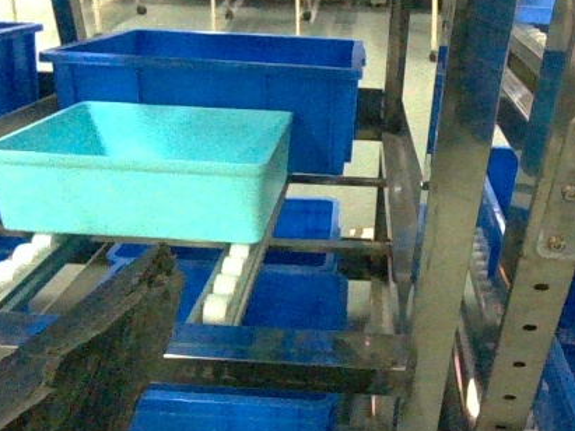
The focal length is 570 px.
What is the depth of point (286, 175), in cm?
82.6
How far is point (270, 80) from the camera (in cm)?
84.4
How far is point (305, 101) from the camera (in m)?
0.854
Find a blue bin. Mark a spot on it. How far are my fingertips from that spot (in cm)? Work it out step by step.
Where the fingertips would meet: at (410, 265), depth ~ 10.1 cm
Blue bin: at (312, 95), depth ~ 84.9 cm
Forward = object depth - fingertip depth = 84.9 - 10.1 = 74.8 cm
Right of the fingertips ~ -8.0 cm
Down from the fingertips ~ -8.6 cm
Total distance = sqrt(forward**2 + right**2 + down**2) = sqrt(74.8**2 + (-8.0)**2 + (-8.6)**2) = 75.7 cm
